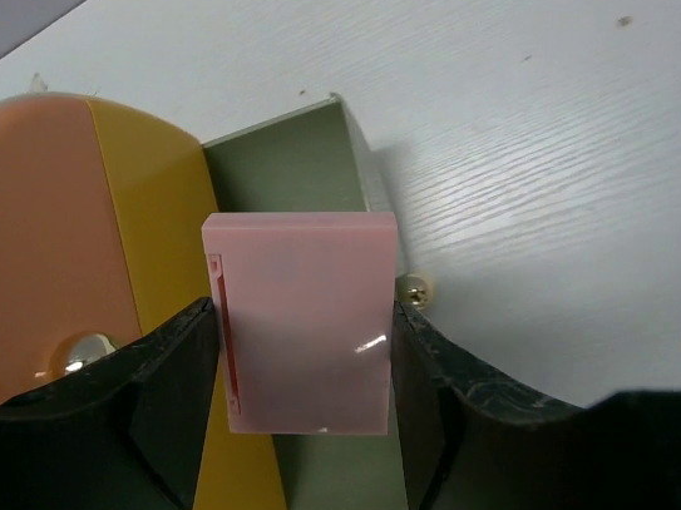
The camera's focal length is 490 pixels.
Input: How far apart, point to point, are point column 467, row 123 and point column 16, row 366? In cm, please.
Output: approx 28.4 cm
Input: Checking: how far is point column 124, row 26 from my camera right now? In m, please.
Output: Approximately 0.408 m.
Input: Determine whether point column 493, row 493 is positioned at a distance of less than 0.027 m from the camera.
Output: No.
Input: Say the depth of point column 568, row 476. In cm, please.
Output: I'd estimate 4.8 cm.
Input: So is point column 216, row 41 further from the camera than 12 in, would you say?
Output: Yes.
